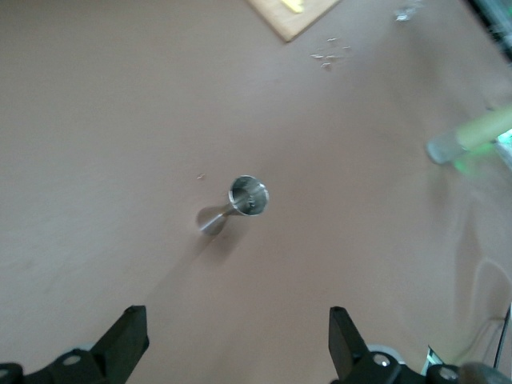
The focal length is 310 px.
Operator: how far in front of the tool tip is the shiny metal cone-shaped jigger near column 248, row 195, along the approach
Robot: Approximately 20.0 cm.
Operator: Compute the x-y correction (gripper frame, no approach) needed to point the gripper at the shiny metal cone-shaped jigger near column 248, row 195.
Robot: Left: 0.2 cm / up: 4.5 cm.
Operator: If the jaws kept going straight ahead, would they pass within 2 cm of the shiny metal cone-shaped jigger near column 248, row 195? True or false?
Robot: False.
